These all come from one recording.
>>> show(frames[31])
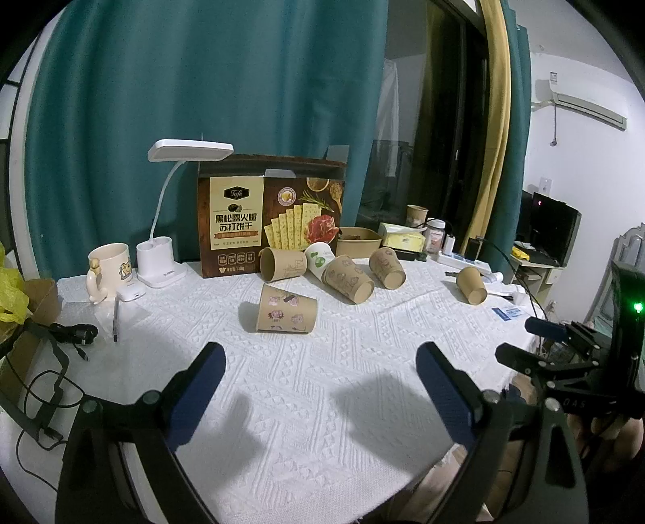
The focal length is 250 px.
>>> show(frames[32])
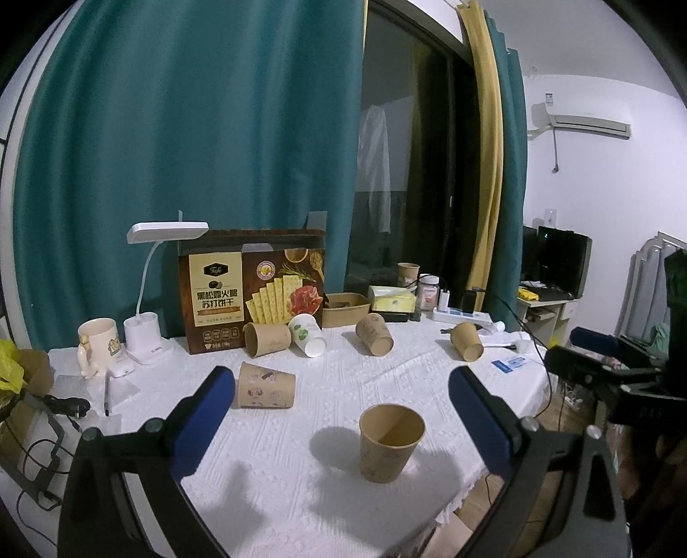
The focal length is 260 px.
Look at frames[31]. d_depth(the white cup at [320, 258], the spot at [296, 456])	33.0 centimetres.
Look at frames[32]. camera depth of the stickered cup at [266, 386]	35.6 centimetres.
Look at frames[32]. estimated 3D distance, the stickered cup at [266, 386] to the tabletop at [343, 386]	15.4 centimetres.
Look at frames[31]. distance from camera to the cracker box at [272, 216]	50.9 centimetres.
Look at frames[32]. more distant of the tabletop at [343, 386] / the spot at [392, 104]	The spot at [392, 104].
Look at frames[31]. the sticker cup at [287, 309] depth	34.9 centimetres.
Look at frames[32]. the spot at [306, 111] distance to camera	56.4 centimetres.
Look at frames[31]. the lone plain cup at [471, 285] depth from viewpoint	50.5 centimetres.
